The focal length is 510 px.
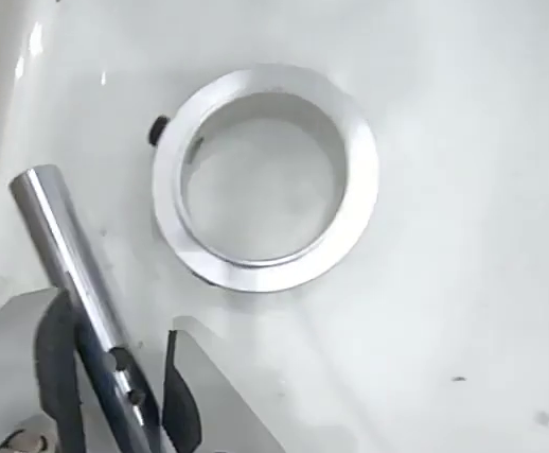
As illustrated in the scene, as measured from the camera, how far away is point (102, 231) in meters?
0.126

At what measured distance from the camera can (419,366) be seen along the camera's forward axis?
0.129 metres

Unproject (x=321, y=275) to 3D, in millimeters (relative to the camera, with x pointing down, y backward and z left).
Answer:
(12, -129, -11)

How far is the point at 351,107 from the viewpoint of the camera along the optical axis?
0.135m

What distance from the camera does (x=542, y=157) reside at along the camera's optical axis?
13.8cm

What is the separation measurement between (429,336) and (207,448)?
6.5 centimetres

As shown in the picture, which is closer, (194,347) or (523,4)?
(194,347)

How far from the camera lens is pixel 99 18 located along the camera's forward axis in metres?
0.132

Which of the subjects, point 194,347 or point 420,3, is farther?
point 420,3

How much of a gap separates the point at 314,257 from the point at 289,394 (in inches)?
1.32

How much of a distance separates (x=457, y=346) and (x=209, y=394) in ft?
0.204

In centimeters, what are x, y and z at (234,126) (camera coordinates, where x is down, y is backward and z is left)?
(-2.4, -13.3, 1.0)

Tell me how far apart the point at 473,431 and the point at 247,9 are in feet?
0.372

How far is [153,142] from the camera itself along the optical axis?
129mm

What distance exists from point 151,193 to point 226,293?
1.23 inches

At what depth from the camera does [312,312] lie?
0.128 m

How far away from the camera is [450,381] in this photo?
130mm

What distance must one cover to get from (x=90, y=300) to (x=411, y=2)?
0.332ft

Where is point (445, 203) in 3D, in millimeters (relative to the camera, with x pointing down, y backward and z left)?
(-4, -135, -38)

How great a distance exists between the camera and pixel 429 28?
0.139m
